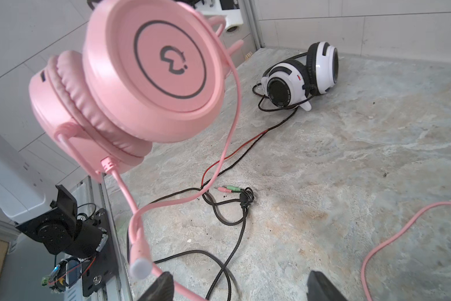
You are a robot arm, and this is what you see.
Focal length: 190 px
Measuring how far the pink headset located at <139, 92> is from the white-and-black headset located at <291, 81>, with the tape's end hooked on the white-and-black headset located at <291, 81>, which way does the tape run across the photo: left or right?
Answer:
Left.
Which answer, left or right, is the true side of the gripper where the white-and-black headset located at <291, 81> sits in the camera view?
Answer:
Right.
